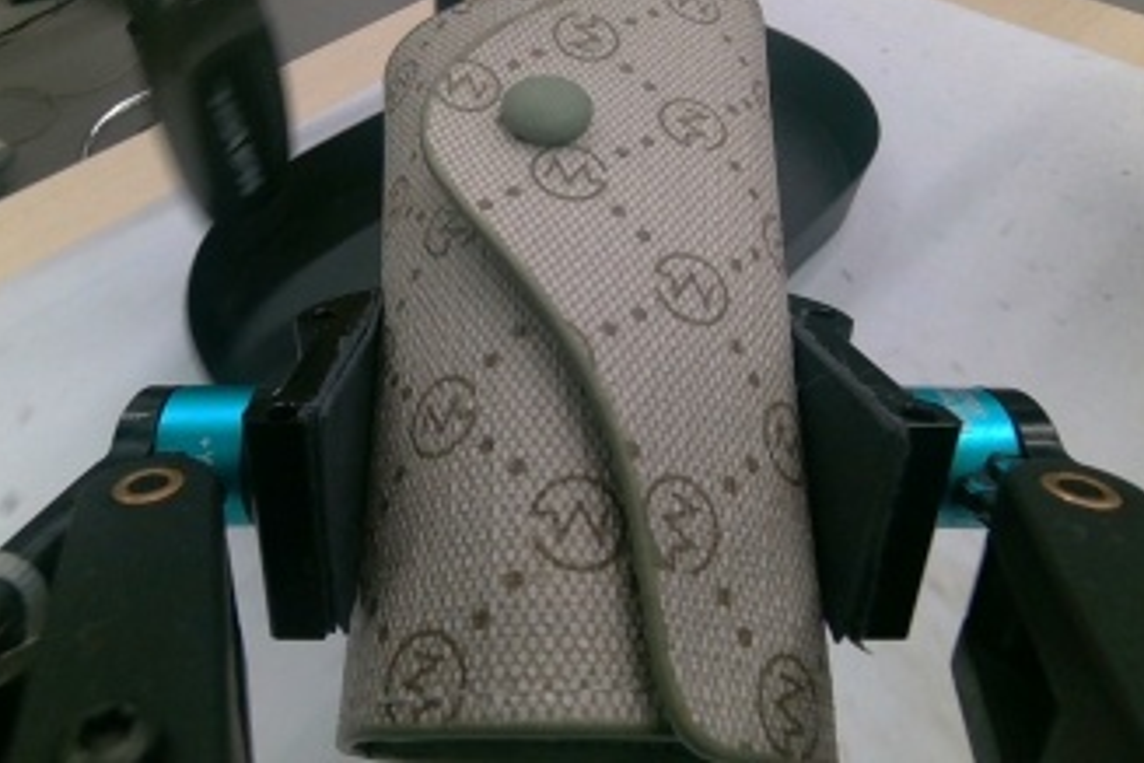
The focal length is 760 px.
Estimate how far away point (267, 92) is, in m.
0.185
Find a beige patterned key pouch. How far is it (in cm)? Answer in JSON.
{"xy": [596, 397], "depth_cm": 7.9}
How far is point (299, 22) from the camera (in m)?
1.649
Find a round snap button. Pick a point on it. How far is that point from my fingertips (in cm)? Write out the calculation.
Where the fingertips would meet: pixel (561, 393), depth ≈ 11.4 cm
Round snap button: pixel (551, 110), depth ≈ 9.2 cm
Forward = object depth - fingertip depth = 9.2 - 11.4 = -2.2 cm
Right of the fingertips ≈ -0.3 cm
Down from the fingertips ≈ -3.6 cm
Straight-line distance = √(forward² + right² + down²) = √((-2.2)² + (-0.3)² + (-3.6)²) = 4.2 cm
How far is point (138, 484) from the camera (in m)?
0.070
